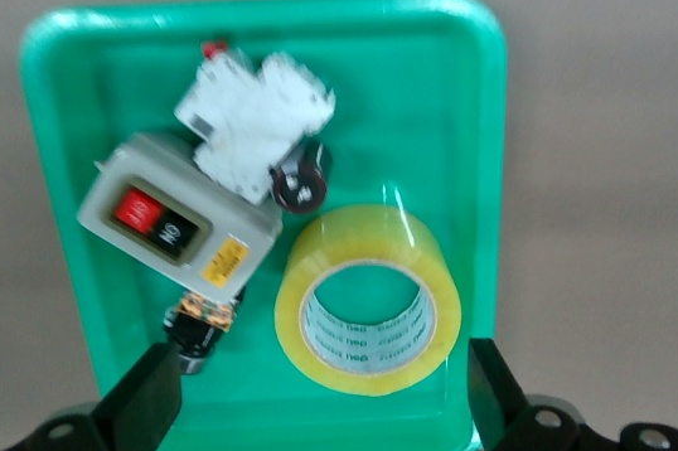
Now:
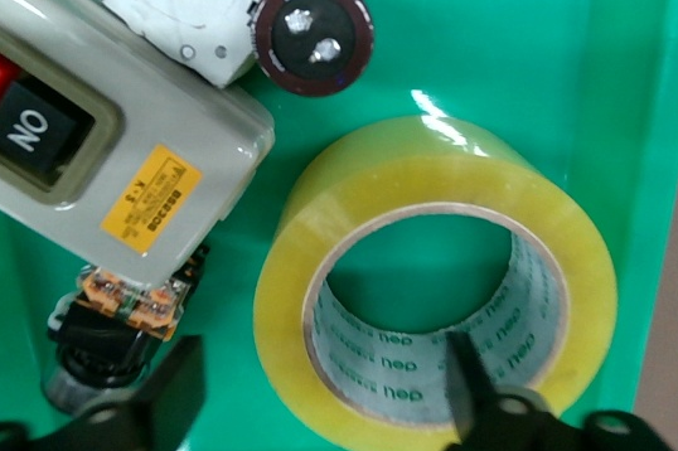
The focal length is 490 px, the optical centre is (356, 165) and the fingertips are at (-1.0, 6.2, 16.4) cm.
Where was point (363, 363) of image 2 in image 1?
[335, 341]
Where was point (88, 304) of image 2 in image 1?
[186, 312]
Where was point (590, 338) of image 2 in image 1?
[448, 326]
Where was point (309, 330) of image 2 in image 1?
[303, 324]
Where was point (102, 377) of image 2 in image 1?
[191, 351]
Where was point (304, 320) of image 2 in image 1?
[300, 319]
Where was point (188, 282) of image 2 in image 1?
[238, 299]
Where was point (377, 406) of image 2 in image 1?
[341, 363]
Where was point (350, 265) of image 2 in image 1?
[328, 287]
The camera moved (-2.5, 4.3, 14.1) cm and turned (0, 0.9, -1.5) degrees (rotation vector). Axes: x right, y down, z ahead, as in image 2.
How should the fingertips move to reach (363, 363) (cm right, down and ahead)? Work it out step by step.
In image 1: (335, 341)
Lens distortion: small
With the camera's turn undone = (335, 341) rotated by (0, -0.9, 1.5) degrees = (323, 340)
Shift in x = 323 - 363 = -40 px
Pixels from centre = 323 - 356 = -33 px
Depth = (focal length * move right - pixels from centre * move ahead) / shift = (490 * (-2.5) - (-33) * 14.1) / (-40) = (-1225 - (-465.3)) / (-40) = -759.7 / (-40) = 19.0 cm
Right of the camera = (x - centre x) * depth / focal length = (363 - 356) * 19.0 / 490 = 0.3 cm
Down from the camera = (y - centre y) * depth / focal length = (363 - 165) * 19.0 / 490 = 7.7 cm
From the fingertips = (right, down, depth) - fingertips = (0.3, 7.7, 19.0) - (-1.0, 6.2, 16.4) = (1.3, 1.5, 2.6) cm
Between the fingers? no
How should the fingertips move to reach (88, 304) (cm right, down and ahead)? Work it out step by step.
In image 1: (186, 312)
Lens distortion: small
With the camera's turn undone = (186, 312) rotated by (0, -0.9, 1.5) degrees = (174, 308)
Shift in x = 174 - 88 = 86 px
Pixels from centre = 174 - 356 = -182 px
Depth = (focal length * move right - pixels from centre * move ahead) / shift = (490 * (-2.5) - (-182) * 14.1) / 86 = (-1225 - (-2566.2)) / 86 = 1341.2 / 86 = 15.6 cm
Right of the camera = (x - centre x) * depth / focal length = (88 - 356) * 15.6 / 490 = -8.5 cm
Down from the camera = (y - centre y) * depth / focal length = (304 - 165) * 15.6 / 490 = 4.4 cm
From the fingertips = (right, down, depth) - fingertips = (-8.5, 4.4, 15.6) - (-1.0, 6.2, 16.4) = (-7.5, -1.8, -0.8) cm
Between the fingers? no
